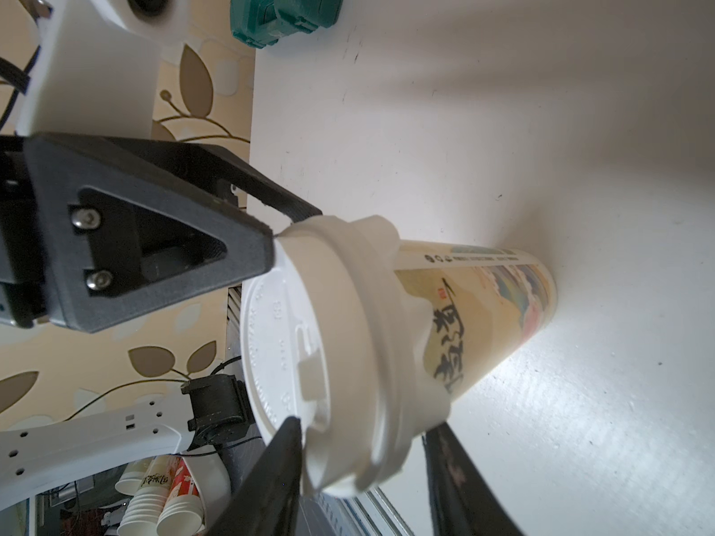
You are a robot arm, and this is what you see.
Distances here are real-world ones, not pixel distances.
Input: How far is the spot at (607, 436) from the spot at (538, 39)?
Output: 232 millimeters
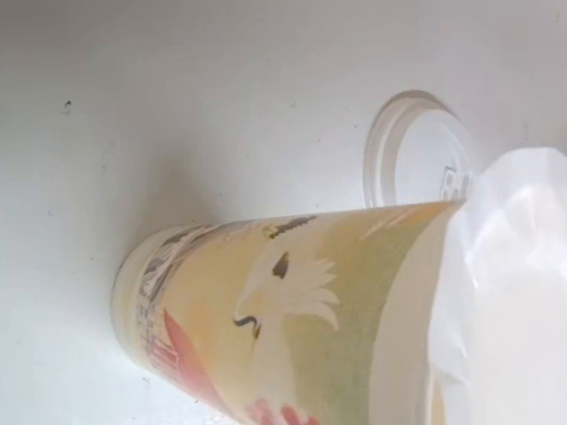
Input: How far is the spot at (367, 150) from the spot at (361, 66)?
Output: 40 millimeters
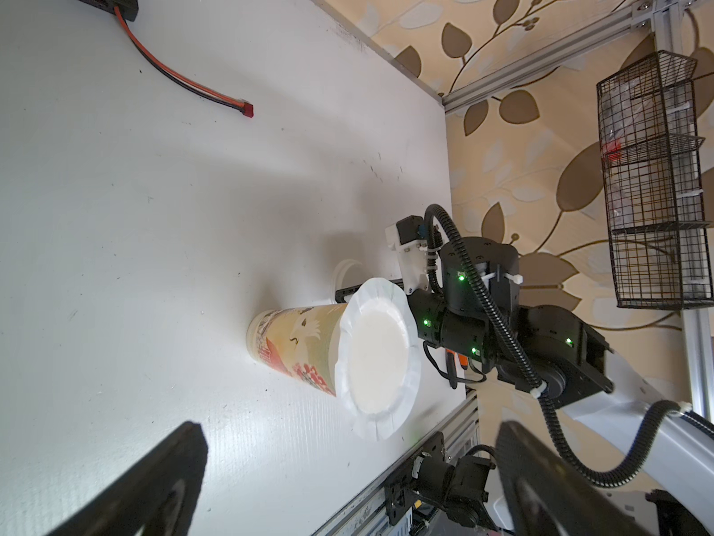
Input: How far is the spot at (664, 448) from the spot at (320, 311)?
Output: 316 millimeters
